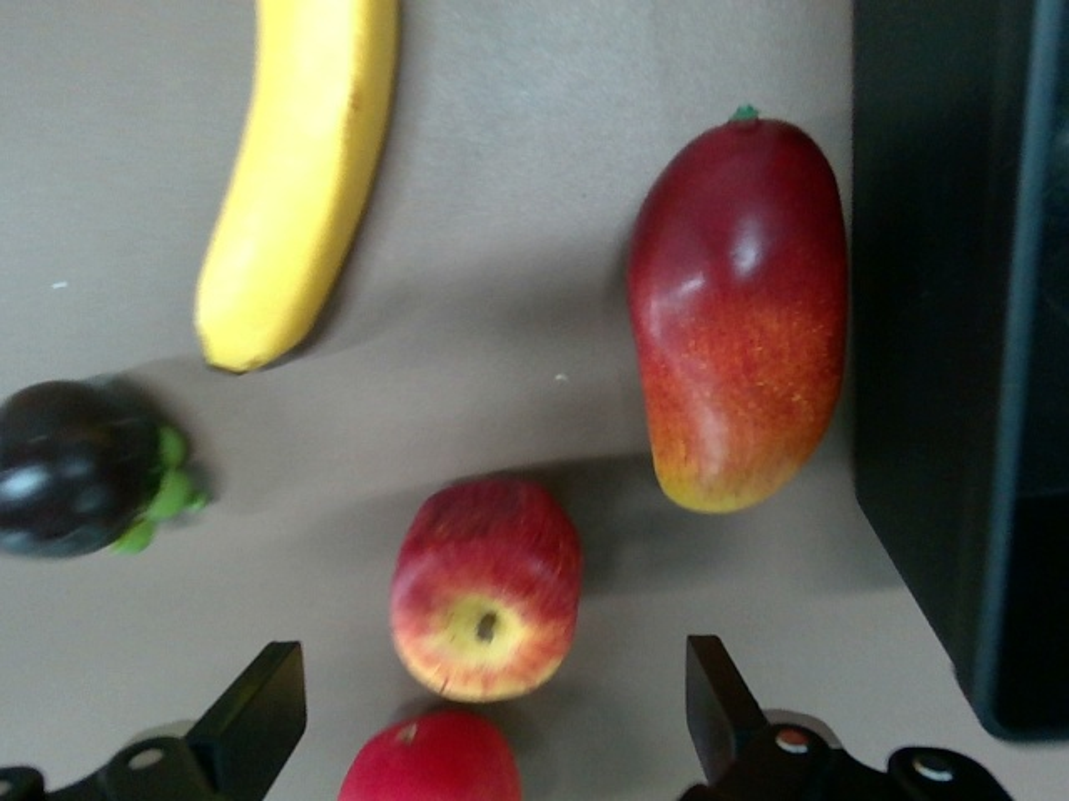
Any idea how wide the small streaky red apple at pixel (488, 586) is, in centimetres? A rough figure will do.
6 cm.
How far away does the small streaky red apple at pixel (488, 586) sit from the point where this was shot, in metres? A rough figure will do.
0.20 m.
